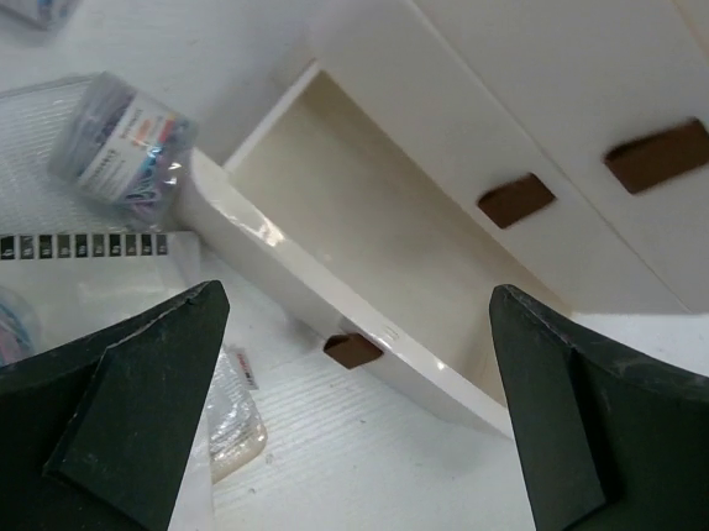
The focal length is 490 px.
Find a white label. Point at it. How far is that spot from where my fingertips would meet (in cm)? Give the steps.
Where the fingertips would meet: pixel (356, 294), depth ≈ 14.9 cm
White label: pixel (145, 126), depth ≈ 22.8 cm
Ahead = object depth - fingertip depth = 22.8 - 14.9 = 7.9 cm
Right of the fingertips ≈ -10.3 cm
Down from the fingertips ≈ -7.0 cm
Distance = sqrt(ahead^2 + right^2 + down^2) = sqrt(7.9^2 + (-10.3)^2 + (-7.0)^2) = 14.7 cm
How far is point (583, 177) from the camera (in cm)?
21.9
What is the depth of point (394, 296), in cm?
35.1
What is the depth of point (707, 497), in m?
0.057
